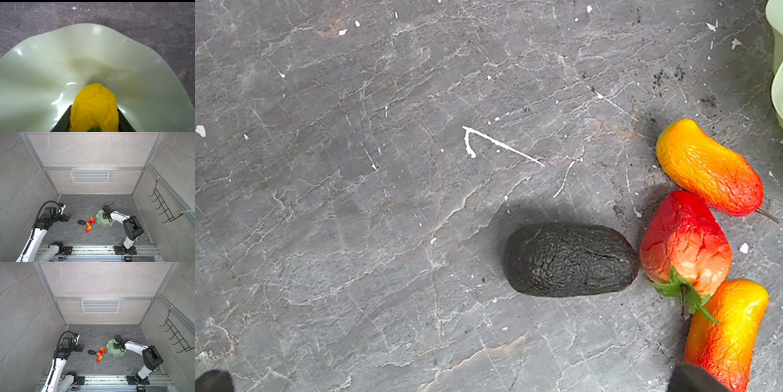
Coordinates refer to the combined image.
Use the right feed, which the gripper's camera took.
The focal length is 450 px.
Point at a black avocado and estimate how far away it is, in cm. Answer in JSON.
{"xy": [569, 260], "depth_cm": 30.8}
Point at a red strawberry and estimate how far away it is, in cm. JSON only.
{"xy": [686, 239], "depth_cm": 31.0}
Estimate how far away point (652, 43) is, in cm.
39.3
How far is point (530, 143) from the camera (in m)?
0.36
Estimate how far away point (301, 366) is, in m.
0.30
